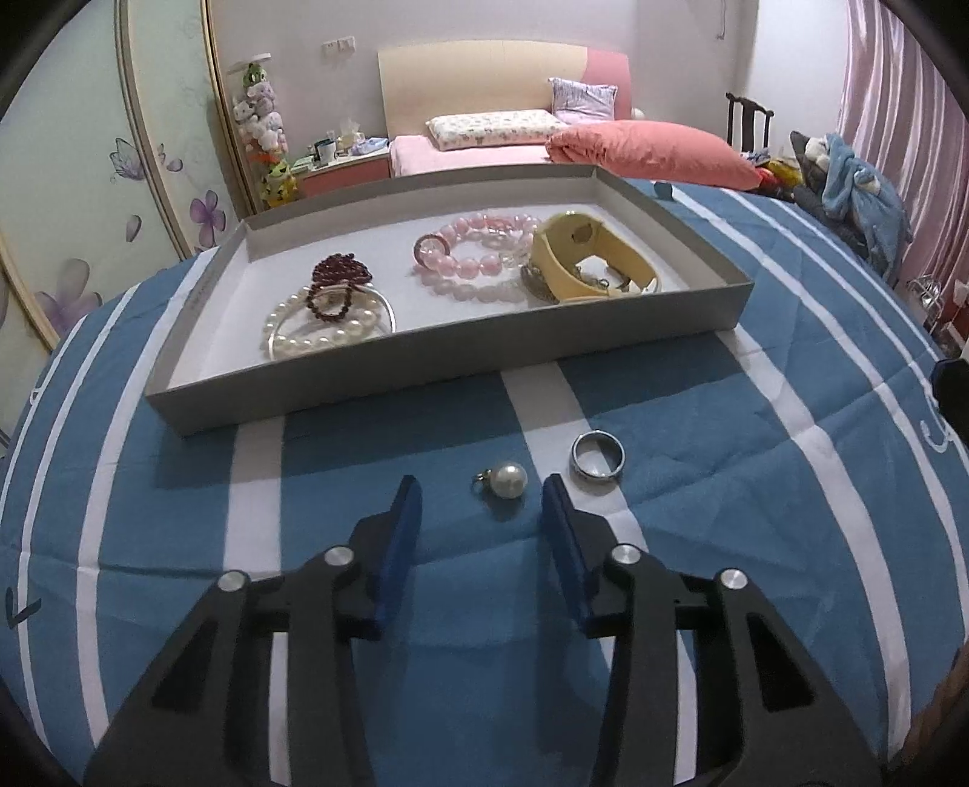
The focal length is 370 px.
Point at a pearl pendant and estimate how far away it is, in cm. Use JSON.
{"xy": [506, 479], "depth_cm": 12.6}
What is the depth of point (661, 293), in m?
0.15
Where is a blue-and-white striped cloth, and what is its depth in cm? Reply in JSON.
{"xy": [788, 447], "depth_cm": 13.5}
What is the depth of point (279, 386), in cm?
14.1
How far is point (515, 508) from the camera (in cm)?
12.8
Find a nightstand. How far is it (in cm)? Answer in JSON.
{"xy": [351, 171], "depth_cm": 147.2}
